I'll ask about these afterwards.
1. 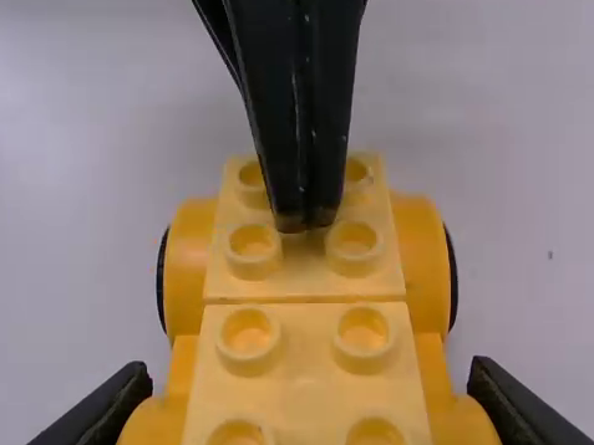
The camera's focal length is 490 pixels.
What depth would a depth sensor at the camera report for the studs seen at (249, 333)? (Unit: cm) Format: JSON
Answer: {"value_cm": 8}
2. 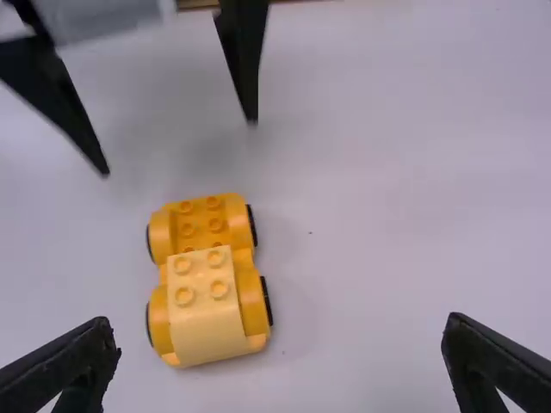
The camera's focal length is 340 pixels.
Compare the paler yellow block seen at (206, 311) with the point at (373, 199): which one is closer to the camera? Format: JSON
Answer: {"value": "paler yellow block seen at (206, 311)"}
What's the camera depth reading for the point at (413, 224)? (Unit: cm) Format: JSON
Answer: {"value_cm": 22}
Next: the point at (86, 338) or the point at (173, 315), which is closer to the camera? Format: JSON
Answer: {"value": "point at (86, 338)"}
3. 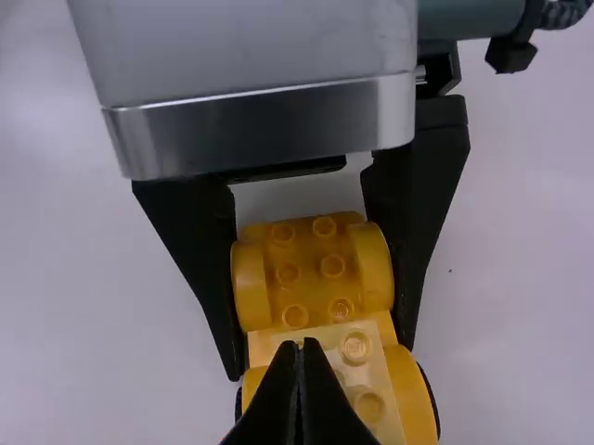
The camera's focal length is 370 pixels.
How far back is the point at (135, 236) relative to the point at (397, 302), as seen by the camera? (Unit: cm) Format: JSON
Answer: {"value_cm": 6}
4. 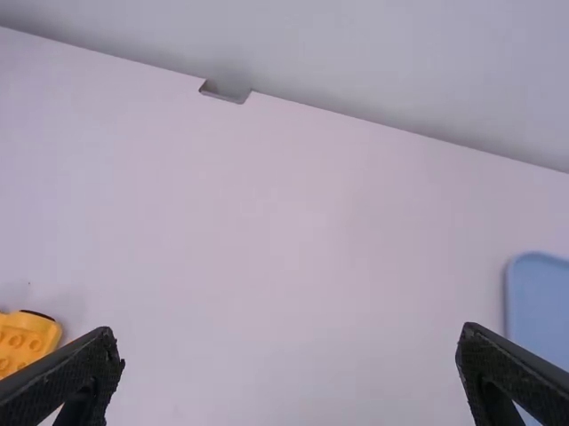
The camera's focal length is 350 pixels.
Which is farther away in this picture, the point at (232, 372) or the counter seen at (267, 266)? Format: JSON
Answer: {"value": "counter seen at (267, 266)"}
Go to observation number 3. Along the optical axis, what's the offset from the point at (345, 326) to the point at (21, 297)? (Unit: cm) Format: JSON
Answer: {"value_cm": 5}
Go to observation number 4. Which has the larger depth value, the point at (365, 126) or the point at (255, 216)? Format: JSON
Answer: {"value": "point at (365, 126)"}
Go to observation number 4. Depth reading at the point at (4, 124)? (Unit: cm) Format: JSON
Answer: {"value_cm": 40}
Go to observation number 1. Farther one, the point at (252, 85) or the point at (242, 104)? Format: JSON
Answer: {"value": "point at (242, 104)"}
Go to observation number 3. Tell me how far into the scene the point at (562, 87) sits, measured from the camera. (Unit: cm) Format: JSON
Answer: {"value_cm": 22}
